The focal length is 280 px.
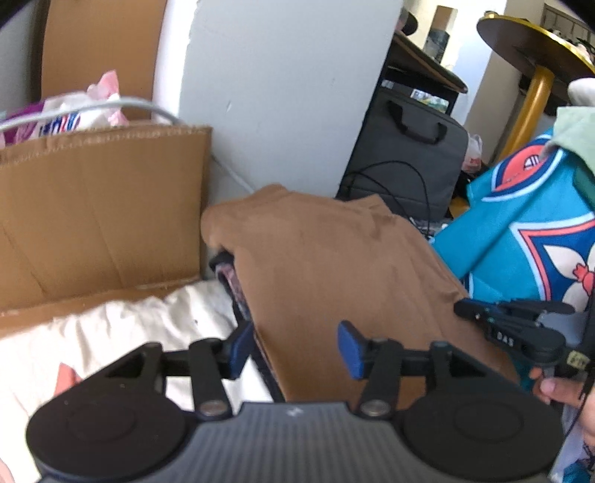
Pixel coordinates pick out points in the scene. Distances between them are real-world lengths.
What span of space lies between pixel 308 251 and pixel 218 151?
5.78 inches

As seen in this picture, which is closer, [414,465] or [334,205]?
[414,465]

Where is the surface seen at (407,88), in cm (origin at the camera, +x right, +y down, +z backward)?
(29.4, -46.3, -56.7)

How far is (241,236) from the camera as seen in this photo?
0.674ft

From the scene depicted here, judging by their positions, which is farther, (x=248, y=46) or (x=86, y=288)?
(x=86, y=288)

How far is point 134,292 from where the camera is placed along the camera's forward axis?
0.970ft

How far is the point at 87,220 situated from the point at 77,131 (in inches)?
3.51

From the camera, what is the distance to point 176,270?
31.6 centimetres

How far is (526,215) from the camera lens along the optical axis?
0.767ft

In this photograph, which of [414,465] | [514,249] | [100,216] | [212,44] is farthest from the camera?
[514,249]

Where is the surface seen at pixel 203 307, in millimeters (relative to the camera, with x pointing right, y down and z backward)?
(-106, 49, -303)

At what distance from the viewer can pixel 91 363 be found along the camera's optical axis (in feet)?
0.705

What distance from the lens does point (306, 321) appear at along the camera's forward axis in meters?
0.186

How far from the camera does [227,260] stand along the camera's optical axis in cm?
21.1

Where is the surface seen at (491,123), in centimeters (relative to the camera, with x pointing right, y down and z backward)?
(147.9, -106.9, -146.5)

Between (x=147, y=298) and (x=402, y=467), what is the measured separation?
0.317 metres

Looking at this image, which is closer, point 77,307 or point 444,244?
point 77,307

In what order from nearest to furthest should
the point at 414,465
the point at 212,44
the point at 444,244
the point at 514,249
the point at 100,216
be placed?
the point at 414,465, the point at 212,44, the point at 100,216, the point at 514,249, the point at 444,244

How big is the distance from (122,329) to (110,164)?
0.171 m

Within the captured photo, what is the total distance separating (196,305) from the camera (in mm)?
302

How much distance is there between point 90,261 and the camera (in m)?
0.248

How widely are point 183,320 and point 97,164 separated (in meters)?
0.188

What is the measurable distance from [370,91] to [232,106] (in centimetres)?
17.8
